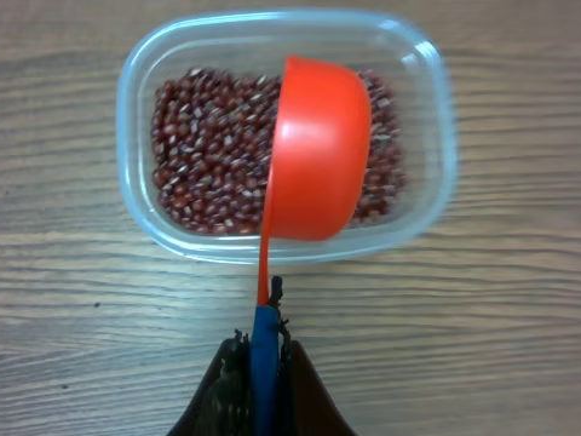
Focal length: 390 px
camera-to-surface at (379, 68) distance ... 22.1 cm
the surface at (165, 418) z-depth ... 23.4 cm
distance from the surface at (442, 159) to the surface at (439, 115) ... 2.2 cm
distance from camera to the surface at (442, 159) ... 19.2 cm
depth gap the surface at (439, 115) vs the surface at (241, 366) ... 11.8 cm
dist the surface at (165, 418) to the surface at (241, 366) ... 19.4 cm
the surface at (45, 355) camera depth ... 23.0 cm
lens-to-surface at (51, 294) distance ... 23.4 cm
